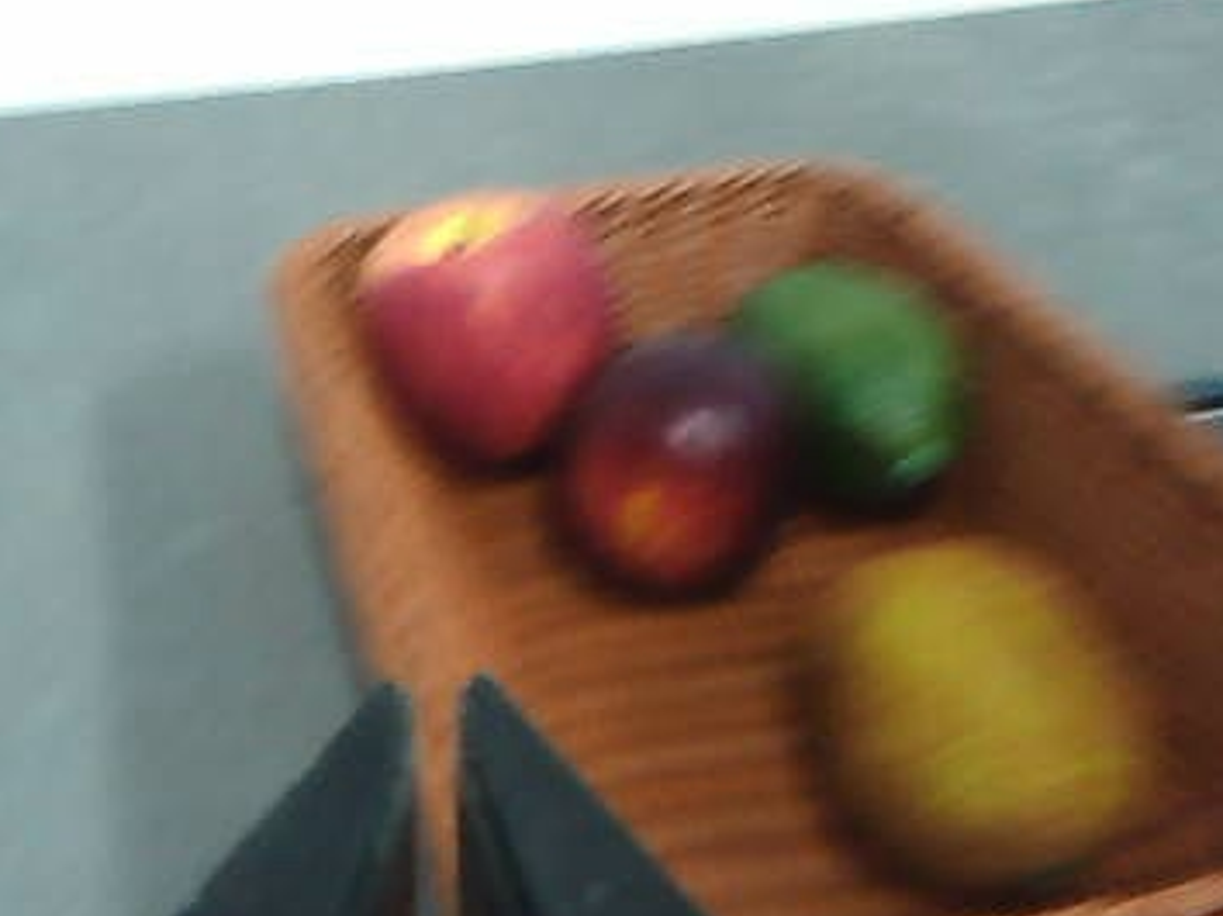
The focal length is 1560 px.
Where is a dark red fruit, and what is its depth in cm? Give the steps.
Location: (682, 464)
Opposite edges: (675, 337), (675, 596)
Size in pixels = 596 − 337 = 259 px
Real size ≈ 6.2 cm
Depth = focal length × real size ÷ size in pixels = 1560 × 6.2 ÷ 259 = 37.3 cm
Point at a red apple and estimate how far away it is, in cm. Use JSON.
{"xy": [488, 323], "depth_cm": 40.1}
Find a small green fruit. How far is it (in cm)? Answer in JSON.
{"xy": [858, 375], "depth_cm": 38.9}
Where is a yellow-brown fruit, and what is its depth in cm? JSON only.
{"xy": [986, 717], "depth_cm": 28.7}
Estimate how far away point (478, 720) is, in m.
0.113
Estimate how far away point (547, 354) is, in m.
0.405
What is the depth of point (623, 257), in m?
0.478
